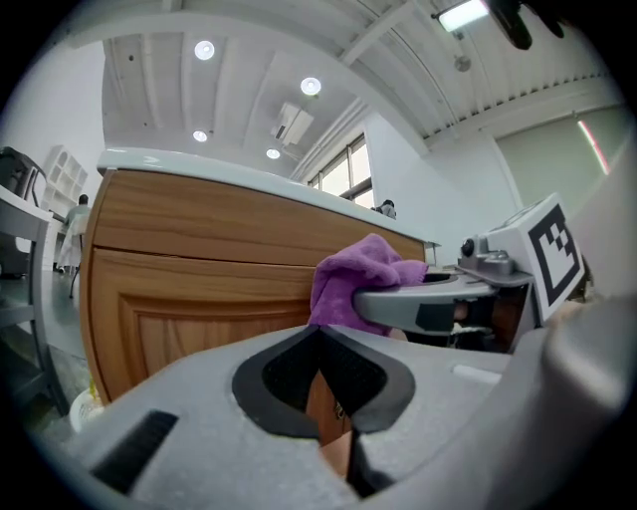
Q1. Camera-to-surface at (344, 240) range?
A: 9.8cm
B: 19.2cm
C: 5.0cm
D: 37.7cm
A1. B

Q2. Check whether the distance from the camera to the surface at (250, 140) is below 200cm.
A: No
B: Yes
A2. A

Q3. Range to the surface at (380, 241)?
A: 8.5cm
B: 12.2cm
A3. B

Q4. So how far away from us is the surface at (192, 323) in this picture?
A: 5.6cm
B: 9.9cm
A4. B

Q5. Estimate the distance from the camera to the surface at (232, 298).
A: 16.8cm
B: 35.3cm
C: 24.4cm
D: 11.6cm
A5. D

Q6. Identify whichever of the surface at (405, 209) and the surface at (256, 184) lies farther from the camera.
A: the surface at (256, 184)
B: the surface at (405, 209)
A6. B

